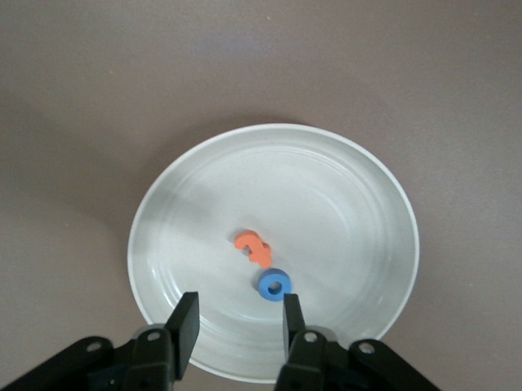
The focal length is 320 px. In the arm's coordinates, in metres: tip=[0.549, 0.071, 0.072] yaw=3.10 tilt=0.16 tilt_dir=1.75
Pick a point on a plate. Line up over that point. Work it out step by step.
Plate: pixel (332, 212)
Spot straight below the gripper: (243, 252)
Error right in the image ≈ 0.064 m
Error up in the image ≈ 0.030 m
Image right, in the arm's axes = (cos(yaw), sin(yaw)) = (cos(3.10), sin(3.10)) = (-0.999, 0.042)
Image up, in the arm's axes = (-sin(yaw), cos(yaw)) = (-0.042, -0.999)
Move = error right × image right + error up × image up = 0.064 × (-0.999, 0.042) + 0.030 × (-0.042, -0.999) = (-0.065, -0.027) m
Target = tip + move = (0.549, 0.071) + (-0.065, -0.027) = (0.484, 0.044) m
Distance to move = √((-0.065)² + (-0.027)²) = 0.070 m
Lined up before moving (within 0.02 m)? 0.070 ≥ 0.02, so no
